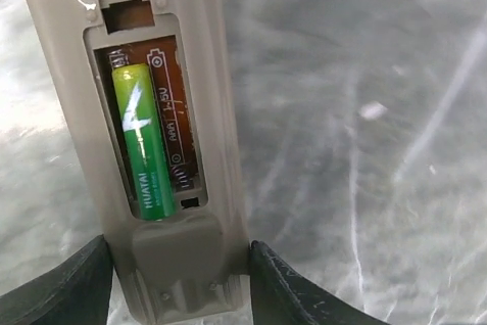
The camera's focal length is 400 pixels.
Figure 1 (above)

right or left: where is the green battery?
Left
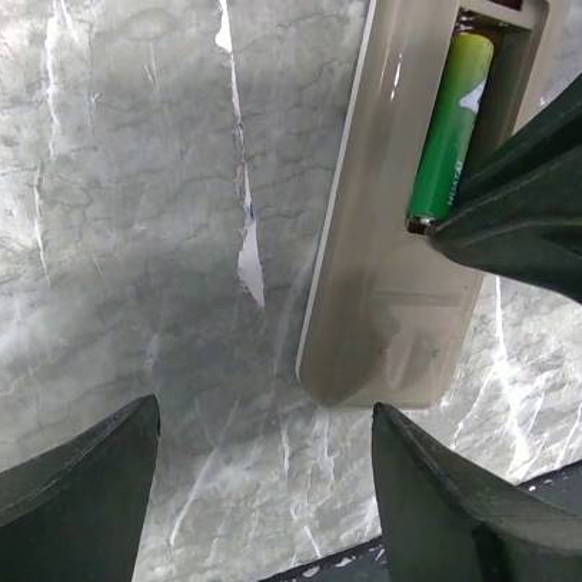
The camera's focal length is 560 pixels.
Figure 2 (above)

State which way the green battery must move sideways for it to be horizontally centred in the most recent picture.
Left
